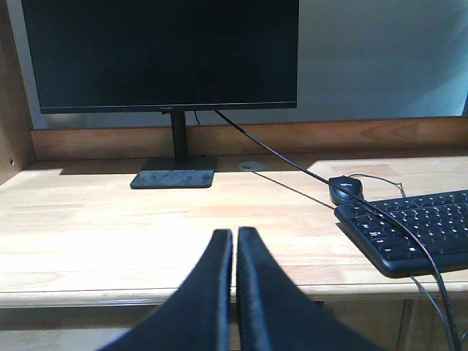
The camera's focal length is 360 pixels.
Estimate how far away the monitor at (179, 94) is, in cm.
73.5
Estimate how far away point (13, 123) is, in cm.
85.2
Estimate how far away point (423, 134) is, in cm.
94.3
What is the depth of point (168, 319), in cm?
6.7
